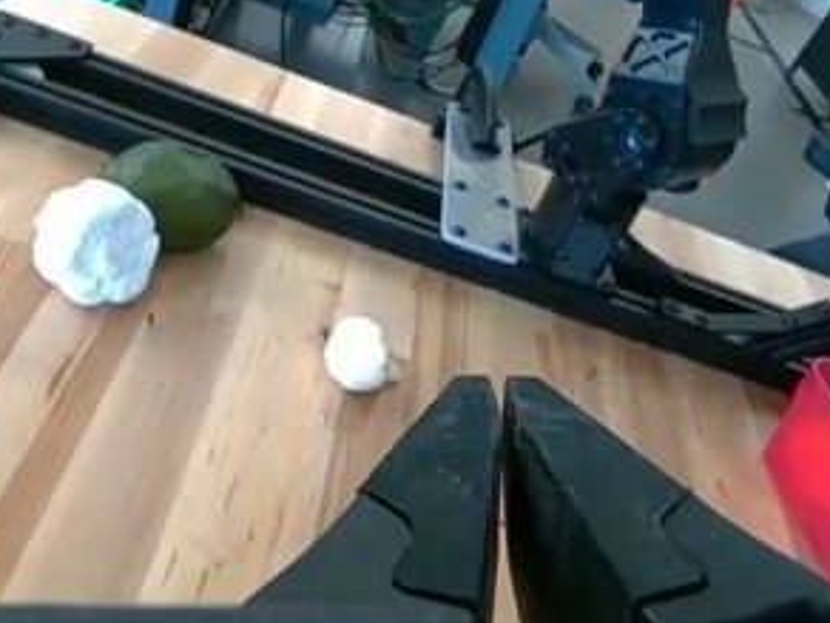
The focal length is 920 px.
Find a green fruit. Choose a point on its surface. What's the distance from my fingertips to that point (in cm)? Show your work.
Where the fingertips would meet: at (506, 425), depth ≈ 11.0 cm
Green fruit: at (166, 172), depth ≈ 46.2 cm
Ahead = object depth - fingertip depth = 46.2 - 11.0 = 35.2 cm
Right of the fingertips ≈ -13.8 cm
Down from the fingertips ≈ -6.5 cm
Distance = √(ahead² + right² + down²) = √(35.2² + (-13.8)² + (-6.5)²) = 38.4 cm
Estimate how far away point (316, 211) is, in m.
0.550
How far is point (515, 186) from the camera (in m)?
0.640
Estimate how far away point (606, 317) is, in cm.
57.7
